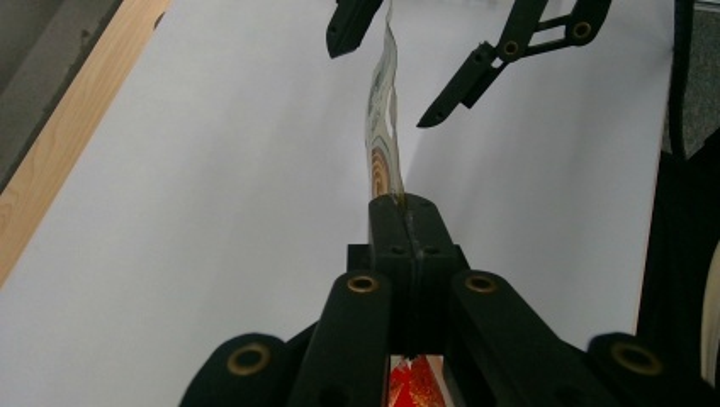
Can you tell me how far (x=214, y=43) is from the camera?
38.1 cm

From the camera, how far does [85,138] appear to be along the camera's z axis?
1.283ft

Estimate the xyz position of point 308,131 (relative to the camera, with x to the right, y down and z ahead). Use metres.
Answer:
(-0.047, -0.066, 0.335)

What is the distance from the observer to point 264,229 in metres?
0.312

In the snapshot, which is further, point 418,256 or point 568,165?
point 568,165

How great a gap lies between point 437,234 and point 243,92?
1.035 feet

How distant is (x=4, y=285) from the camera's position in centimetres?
33.0

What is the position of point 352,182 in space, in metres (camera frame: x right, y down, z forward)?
(-0.007, -0.018, 0.314)

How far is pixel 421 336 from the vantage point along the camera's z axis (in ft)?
0.283

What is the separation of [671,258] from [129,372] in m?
0.459

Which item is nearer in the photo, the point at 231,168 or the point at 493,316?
the point at 493,316

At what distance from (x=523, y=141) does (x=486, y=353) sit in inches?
11.03

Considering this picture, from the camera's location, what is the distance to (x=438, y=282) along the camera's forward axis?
0.281ft

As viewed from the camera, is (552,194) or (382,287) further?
(552,194)

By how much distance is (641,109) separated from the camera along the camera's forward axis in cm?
29.9

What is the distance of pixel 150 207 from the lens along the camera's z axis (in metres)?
0.333

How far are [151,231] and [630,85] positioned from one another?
0.431 m
